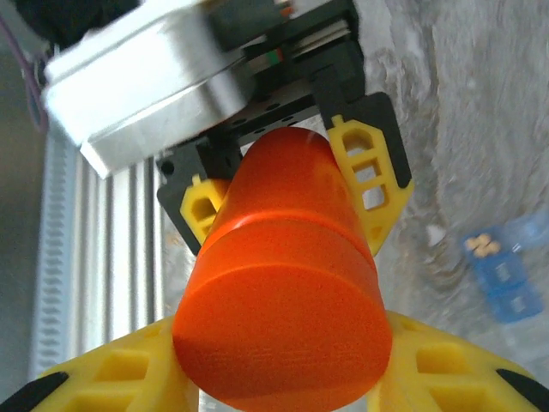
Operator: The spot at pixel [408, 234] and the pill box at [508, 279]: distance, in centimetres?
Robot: Roughly 9.6 centimetres
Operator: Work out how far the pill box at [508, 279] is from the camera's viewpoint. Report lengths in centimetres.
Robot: Roughly 30.9 centimetres
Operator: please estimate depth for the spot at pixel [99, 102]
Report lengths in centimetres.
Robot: Roughly 7.3 centimetres
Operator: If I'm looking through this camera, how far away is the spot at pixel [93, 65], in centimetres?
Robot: Roughly 7.0 centimetres
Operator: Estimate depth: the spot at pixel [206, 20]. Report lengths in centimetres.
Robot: Roughly 6.8 centimetres
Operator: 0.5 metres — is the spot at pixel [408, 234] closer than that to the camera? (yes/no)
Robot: Yes
